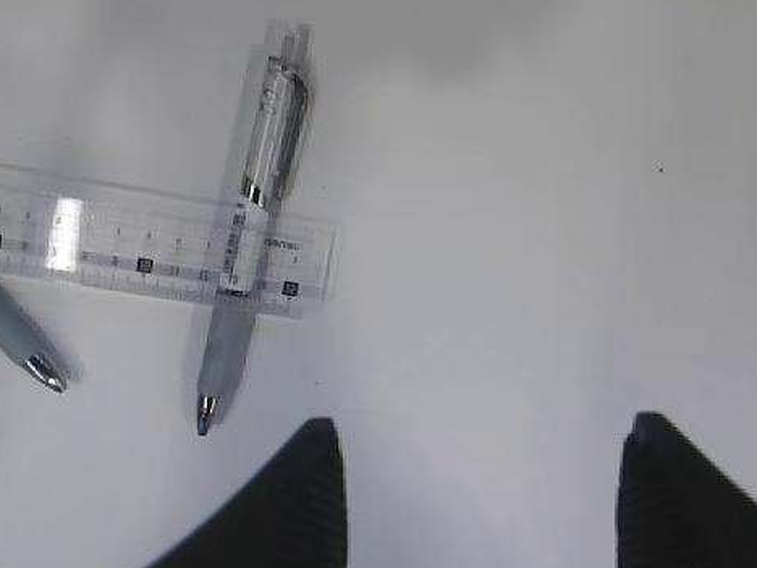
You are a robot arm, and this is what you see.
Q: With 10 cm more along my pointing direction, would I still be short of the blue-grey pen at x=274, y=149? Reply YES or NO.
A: YES
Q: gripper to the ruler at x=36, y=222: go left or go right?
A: left
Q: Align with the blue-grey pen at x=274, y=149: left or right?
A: Should be left.
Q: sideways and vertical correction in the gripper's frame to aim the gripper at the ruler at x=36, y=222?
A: You'd move 15.1 cm to the left and 2.6 cm down.
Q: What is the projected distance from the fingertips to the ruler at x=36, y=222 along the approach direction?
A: Roughly 16.4 cm ahead of the tips.
